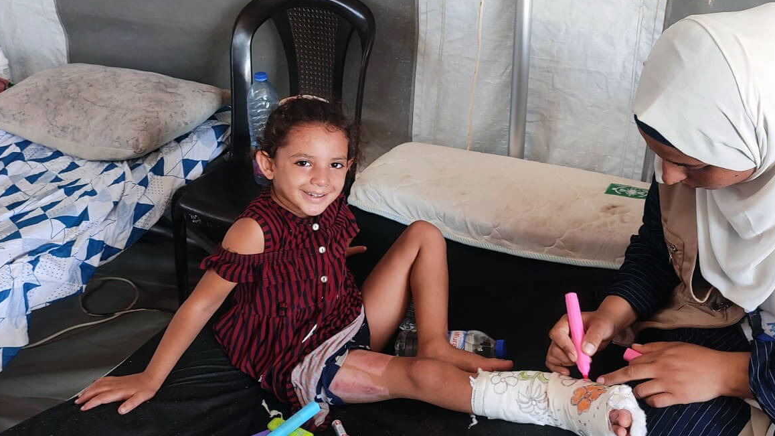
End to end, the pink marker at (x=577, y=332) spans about 0.13 m.
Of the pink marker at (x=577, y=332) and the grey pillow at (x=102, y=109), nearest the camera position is the pink marker.
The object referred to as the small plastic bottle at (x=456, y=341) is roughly 0.20 m long.
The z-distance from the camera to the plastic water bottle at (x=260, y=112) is 2.34 m.
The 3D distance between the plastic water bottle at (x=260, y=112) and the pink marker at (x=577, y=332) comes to 1.21 m.
